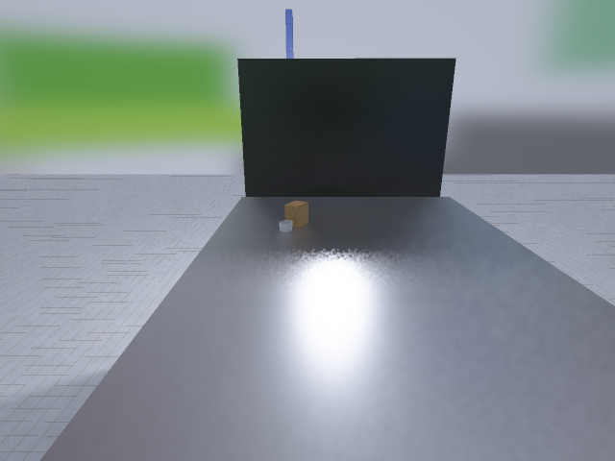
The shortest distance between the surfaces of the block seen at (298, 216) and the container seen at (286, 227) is 0.01 m.
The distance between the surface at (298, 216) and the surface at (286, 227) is 0.05 m.
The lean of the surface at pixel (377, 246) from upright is 90°.
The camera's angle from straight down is 71°.
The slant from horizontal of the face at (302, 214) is 90°.
